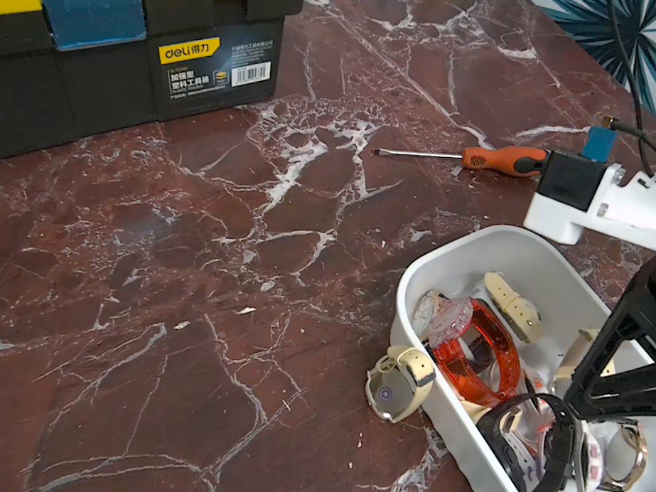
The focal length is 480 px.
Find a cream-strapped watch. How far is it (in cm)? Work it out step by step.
Pixel: (398, 378)
Endpoints: (376, 364), (423, 401)
Span in pixels = sqrt((423 - 376)^2 + (401 - 364)^2) = 60 px
Real span ≈ 4.2 cm
Distance from the camera = focal length * real span / span in pixels = 480 * 4.2 / 60 = 33.6 cm
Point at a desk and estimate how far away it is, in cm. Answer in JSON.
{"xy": [114, 279], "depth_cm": 37.3}
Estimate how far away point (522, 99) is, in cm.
63.2
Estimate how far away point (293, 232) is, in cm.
43.5
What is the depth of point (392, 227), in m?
0.464
